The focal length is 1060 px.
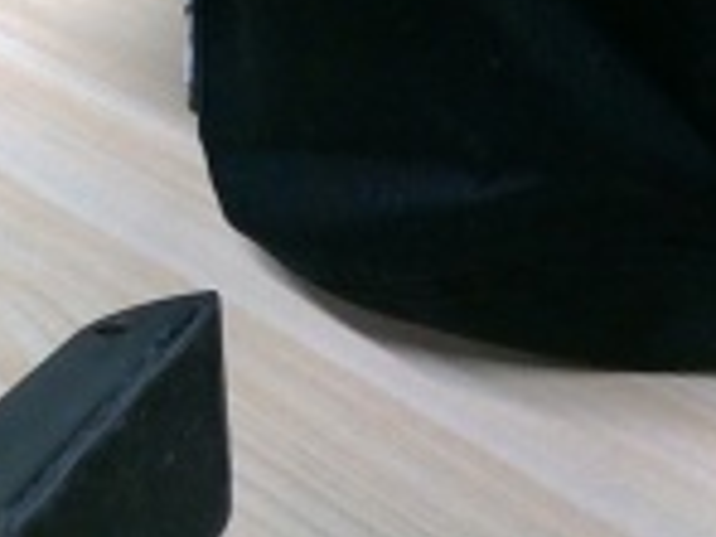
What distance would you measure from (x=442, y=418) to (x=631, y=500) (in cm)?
3.7

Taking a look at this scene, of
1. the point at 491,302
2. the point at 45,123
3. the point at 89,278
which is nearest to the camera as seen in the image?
the point at 491,302

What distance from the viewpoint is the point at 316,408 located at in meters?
0.19

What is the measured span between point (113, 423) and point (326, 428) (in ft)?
0.37

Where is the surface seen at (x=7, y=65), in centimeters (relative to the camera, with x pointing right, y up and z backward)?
(-9.7, 5.8, -31.7)

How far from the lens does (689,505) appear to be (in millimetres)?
158

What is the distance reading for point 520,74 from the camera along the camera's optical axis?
163mm

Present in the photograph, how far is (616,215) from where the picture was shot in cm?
16.8

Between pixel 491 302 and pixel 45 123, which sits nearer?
pixel 491 302

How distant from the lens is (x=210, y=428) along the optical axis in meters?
0.09

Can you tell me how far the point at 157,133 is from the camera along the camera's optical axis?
0.27 metres

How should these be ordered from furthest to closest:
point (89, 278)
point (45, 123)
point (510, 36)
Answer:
1. point (45, 123)
2. point (89, 278)
3. point (510, 36)

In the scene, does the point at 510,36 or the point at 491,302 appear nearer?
the point at 510,36

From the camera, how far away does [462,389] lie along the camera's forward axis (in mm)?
187

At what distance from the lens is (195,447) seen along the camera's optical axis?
0.299ft

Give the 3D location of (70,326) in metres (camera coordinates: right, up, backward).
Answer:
(-0.056, -0.012, -0.220)

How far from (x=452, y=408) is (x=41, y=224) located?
0.12 metres

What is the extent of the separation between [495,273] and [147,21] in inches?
7.16

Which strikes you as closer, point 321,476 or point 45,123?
point 321,476

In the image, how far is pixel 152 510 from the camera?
83 mm

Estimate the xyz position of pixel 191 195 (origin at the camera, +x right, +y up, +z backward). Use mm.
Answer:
(-37, 17, -250)

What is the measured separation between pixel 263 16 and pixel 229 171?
39 millimetres

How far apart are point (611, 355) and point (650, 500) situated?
0.101 ft
